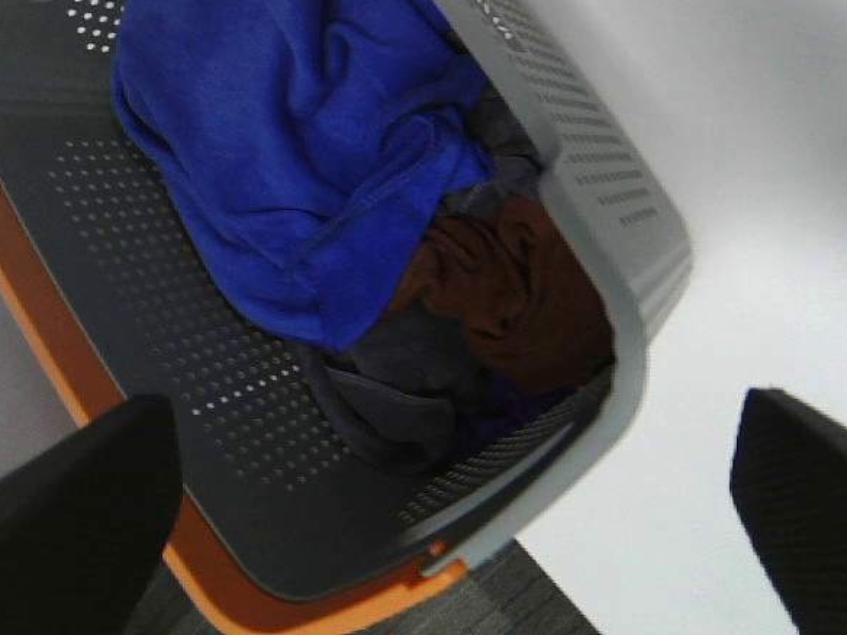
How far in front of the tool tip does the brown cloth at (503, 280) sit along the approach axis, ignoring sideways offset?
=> 267 millimetres
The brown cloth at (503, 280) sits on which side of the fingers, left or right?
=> right
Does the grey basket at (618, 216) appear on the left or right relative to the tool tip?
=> right
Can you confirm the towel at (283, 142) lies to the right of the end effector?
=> no
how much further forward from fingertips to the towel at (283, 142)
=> 311 millimetres
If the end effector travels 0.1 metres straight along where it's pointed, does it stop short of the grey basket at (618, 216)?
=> yes
